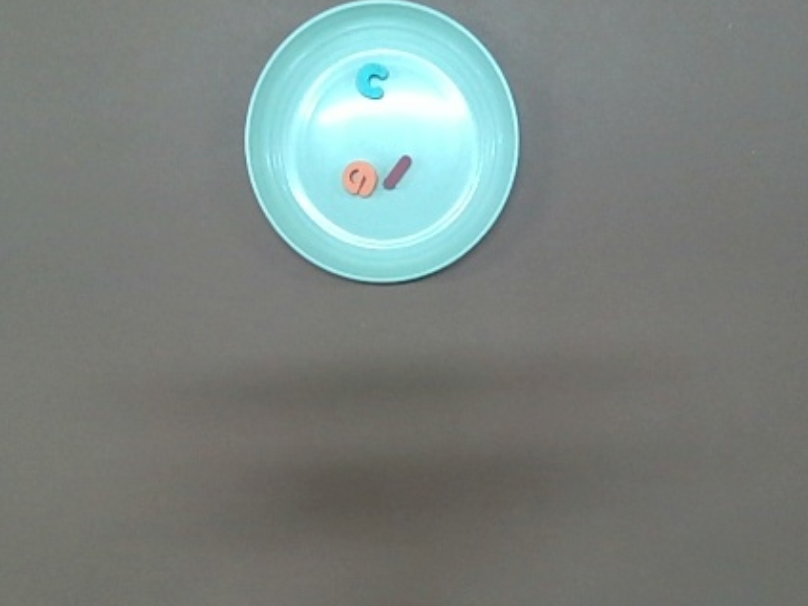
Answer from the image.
### Tell me if the plate at (381, 92) is wider than 0.39 m. True or false?
False.

### How far back from the lens is the plate at (381, 92)?
About 0.542 m.

